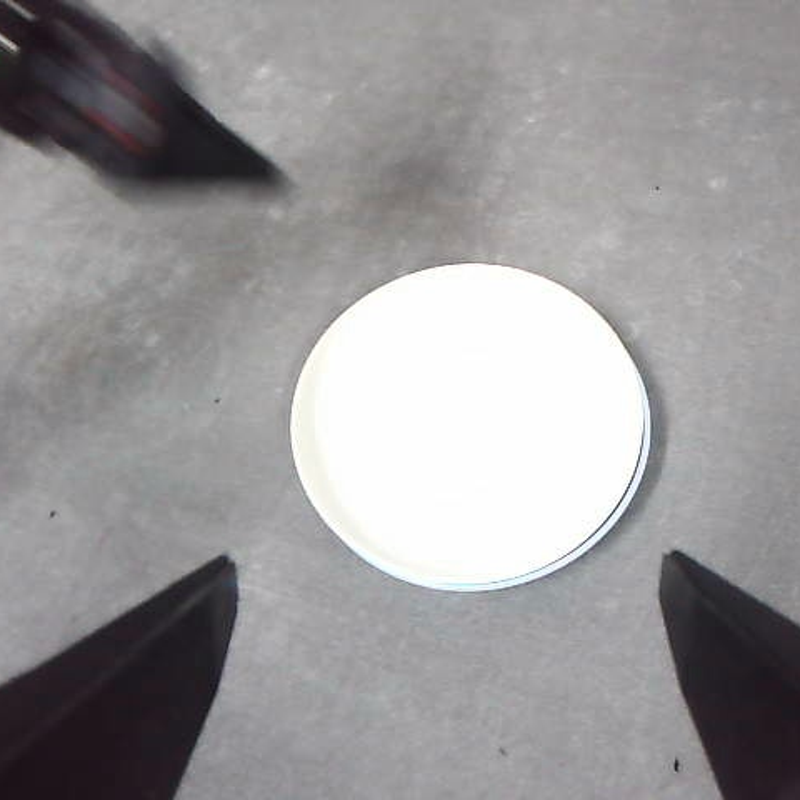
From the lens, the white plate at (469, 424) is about eighteen inches away.
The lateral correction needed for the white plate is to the right.
